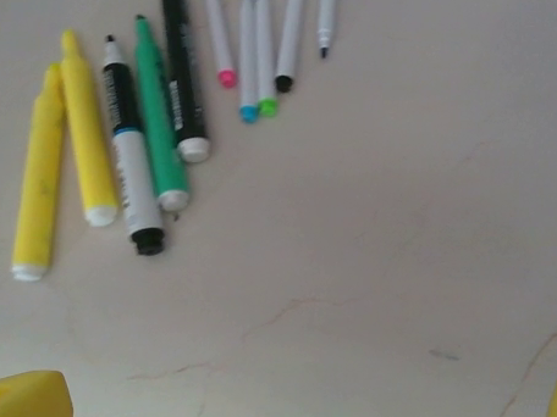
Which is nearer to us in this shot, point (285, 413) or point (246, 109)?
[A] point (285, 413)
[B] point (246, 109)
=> A
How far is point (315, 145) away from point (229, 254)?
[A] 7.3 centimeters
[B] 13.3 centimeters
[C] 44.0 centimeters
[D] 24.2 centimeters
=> A
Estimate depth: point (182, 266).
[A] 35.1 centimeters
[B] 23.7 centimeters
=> B
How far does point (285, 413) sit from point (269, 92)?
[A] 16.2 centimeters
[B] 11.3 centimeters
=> A
